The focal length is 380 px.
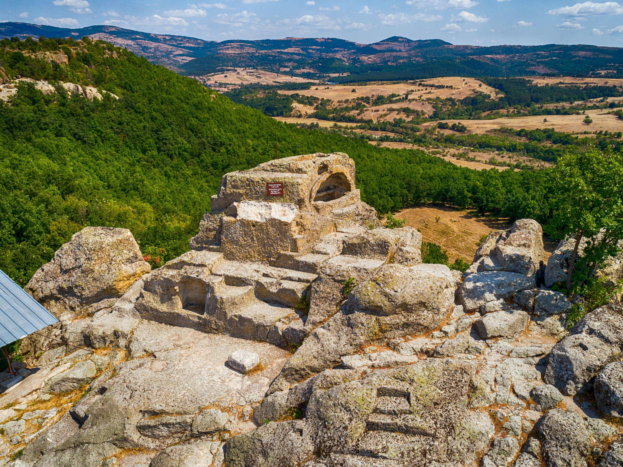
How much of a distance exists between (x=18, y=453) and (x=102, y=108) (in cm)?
3849

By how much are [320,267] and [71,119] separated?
35.4m

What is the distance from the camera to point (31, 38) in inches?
1713

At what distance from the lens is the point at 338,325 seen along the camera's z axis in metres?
9.20

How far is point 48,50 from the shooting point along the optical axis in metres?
41.1

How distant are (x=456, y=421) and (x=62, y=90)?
149ft

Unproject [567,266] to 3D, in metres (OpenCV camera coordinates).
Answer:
(6.85, 0.87, 10.17)

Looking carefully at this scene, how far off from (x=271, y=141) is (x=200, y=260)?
35513 millimetres

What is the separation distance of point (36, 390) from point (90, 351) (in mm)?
1560

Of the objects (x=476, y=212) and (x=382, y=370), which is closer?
(x=382, y=370)

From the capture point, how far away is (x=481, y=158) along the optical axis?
259ft

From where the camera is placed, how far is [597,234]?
9925 mm

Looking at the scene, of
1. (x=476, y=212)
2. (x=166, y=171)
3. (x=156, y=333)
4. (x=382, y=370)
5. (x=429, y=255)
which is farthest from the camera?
(x=476, y=212)

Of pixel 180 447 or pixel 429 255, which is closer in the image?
pixel 180 447

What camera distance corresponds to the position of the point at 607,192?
9019mm

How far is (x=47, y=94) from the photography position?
3676 centimetres

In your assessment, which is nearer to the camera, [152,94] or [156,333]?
[156,333]

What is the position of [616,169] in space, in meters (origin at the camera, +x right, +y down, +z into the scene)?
(7.05, -1.48, 8.81)

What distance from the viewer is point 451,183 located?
44.6 meters

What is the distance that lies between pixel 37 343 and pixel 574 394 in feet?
48.8

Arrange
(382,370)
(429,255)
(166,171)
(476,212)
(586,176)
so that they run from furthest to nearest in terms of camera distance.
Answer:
(476,212), (166,171), (429,255), (586,176), (382,370)

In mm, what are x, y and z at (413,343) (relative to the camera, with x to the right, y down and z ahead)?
(2318, 2511, 8663)

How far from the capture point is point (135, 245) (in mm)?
14223
